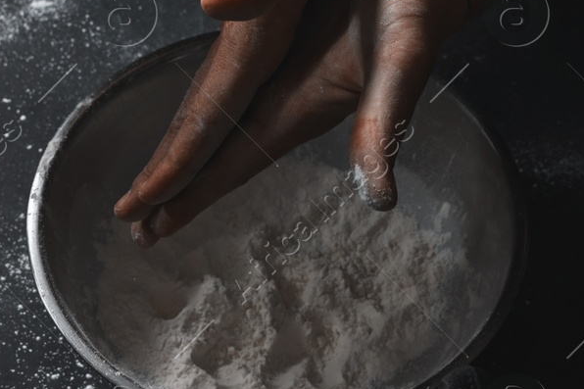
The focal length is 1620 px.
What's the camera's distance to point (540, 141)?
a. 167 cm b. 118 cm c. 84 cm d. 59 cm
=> c.
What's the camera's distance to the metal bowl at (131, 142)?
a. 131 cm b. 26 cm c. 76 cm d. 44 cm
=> c.
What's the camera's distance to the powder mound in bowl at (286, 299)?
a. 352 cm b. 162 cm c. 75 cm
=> c.
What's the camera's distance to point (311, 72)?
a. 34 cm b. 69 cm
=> b.
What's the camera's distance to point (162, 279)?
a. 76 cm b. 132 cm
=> a.
